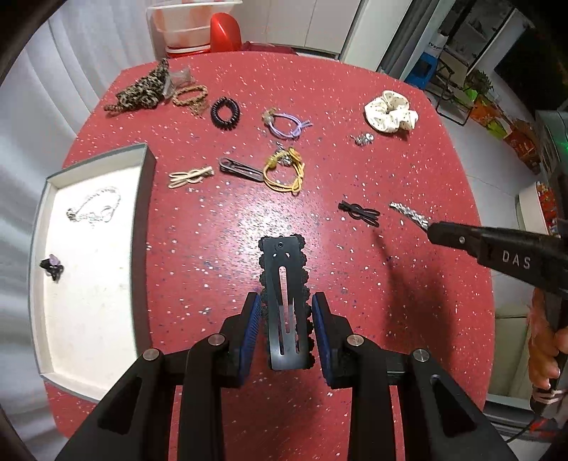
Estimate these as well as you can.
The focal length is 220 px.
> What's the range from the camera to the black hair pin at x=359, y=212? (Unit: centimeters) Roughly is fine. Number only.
24
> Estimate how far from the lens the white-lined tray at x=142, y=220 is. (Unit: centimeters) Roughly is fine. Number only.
19
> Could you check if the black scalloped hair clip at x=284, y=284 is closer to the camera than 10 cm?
no
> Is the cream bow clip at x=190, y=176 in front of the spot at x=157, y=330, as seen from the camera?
no
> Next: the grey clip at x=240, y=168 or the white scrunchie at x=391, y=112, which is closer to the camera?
grey clip
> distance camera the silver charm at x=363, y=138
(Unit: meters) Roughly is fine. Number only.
0.28
